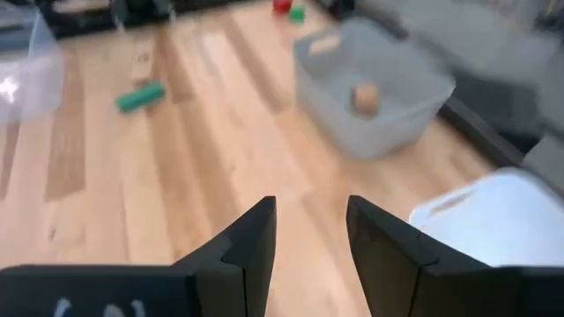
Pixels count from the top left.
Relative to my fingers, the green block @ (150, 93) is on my left.
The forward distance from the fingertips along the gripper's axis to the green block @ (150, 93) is 355 millimetres.
